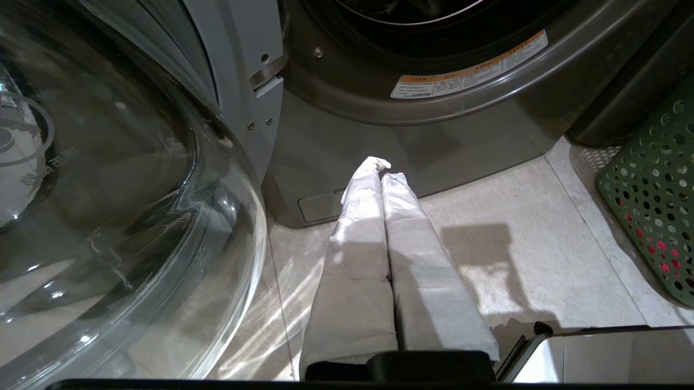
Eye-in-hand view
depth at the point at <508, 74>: 53.3 centimetres
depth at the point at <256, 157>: 35.1 centimetres
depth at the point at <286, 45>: 38.0 centimetres
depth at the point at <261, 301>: 70.7 centimetres
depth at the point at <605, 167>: 74.8 centimetres
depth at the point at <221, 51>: 24.9 centimetres
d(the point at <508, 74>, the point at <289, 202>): 42.0 centimetres
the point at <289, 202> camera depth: 64.9 centimetres
